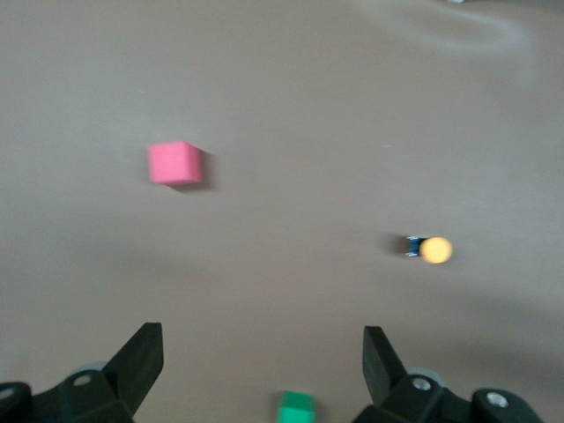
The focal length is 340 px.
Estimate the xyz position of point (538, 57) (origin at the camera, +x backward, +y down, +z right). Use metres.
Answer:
(-0.547, -0.255, 0.410)

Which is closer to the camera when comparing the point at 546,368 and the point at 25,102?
the point at 546,368

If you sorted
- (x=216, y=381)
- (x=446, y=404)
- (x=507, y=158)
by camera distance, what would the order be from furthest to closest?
(x=216, y=381)
(x=507, y=158)
(x=446, y=404)

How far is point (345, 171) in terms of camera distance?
0.57 meters

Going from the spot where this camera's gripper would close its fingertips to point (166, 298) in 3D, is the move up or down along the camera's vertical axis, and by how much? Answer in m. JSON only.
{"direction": "down", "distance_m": 0.083}

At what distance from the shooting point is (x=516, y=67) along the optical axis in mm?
550

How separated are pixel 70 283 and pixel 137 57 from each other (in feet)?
1.36

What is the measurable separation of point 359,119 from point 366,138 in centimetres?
3.4

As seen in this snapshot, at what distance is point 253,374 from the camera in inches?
23.18

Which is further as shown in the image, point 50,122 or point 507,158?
point 50,122

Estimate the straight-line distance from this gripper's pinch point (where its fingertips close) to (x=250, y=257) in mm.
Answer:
424

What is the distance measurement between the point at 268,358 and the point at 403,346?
0.23m

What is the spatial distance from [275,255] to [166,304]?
8.32 inches

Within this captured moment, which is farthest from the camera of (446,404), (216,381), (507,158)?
(216,381)

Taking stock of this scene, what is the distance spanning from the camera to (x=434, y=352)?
569 millimetres

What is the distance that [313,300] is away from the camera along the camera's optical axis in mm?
580

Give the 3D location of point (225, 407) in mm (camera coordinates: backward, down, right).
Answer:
(-593, 336, -104)

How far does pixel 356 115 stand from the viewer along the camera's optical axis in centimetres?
56.9

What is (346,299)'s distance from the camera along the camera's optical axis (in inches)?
22.69

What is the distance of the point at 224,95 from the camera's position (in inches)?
22.91

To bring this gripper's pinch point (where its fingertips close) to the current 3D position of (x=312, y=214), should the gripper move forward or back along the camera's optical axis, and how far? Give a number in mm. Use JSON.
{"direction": "forward", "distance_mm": 413}

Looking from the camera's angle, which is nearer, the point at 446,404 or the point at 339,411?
the point at 446,404

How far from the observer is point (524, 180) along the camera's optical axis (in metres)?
0.55

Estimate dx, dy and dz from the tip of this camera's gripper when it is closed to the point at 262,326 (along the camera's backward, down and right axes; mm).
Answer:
(-422, 129, -29)

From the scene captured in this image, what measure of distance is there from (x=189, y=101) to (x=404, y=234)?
0.43 m

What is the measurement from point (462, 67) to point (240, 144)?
15.28 inches

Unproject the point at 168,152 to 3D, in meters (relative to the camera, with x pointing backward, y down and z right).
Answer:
(-0.534, -0.099, -0.182)
